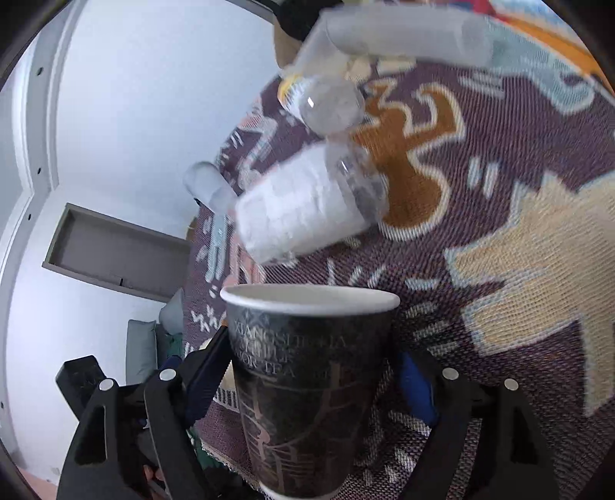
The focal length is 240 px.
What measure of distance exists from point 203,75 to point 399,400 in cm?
190.1

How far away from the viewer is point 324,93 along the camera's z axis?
0.565 feet

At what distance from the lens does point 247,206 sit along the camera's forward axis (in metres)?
0.163

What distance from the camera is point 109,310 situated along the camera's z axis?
1681mm

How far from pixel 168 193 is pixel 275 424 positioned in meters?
2.603

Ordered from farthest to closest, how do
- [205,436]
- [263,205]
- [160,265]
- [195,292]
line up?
[160,265]
[195,292]
[205,436]
[263,205]

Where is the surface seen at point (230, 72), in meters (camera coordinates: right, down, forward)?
(-0.536, -1.318, 1.173)

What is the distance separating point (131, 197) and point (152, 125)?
3.307 ft

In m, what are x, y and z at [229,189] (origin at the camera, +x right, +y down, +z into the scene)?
(-0.136, -0.129, 0.384)

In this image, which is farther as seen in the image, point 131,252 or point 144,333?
point 131,252

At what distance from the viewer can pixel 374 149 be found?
180mm

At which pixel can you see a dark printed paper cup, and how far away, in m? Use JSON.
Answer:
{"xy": [307, 384], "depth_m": 0.077}

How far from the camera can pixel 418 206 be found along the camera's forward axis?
0.460 feet

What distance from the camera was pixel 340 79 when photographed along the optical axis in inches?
6.52

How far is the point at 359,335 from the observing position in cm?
8.1

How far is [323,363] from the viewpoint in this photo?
0.252ft

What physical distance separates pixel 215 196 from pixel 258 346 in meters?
0.357
